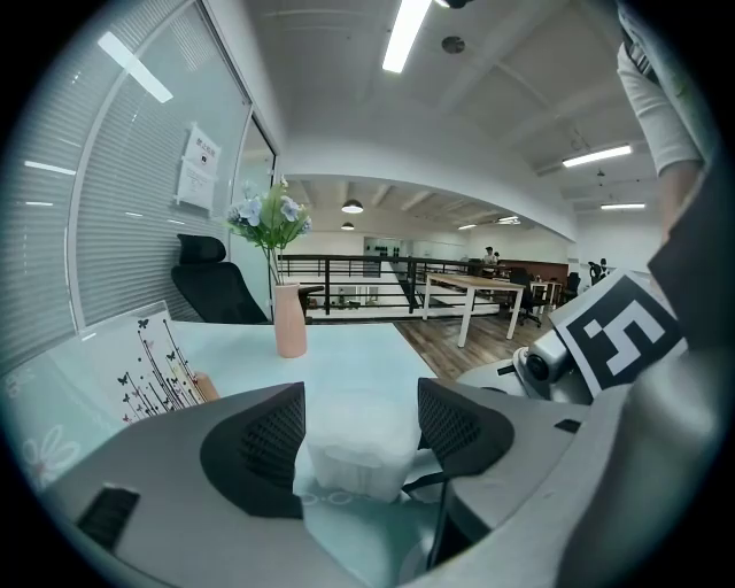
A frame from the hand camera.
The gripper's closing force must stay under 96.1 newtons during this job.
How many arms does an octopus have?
Eight arms
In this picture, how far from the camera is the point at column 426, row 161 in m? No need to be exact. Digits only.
2.2
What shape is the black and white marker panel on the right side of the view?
The marker panel is square.
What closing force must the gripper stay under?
96.1 newtons
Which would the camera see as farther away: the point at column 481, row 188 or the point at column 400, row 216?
point at column 400, row 216
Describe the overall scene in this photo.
A gripper with black textured pads reaches over a pale blue table that holds a vase of flowers. Behind it is an office-like space with a black chair, a glass partition with blinds, and a dark railing. Further back there are wooden tables, a wood-look floor and bright ceiling lights.
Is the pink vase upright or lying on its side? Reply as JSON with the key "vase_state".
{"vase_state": "upright"}
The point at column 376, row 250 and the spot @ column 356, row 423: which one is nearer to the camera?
spot @ column 356, row 423
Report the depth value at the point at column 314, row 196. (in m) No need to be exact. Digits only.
3.4
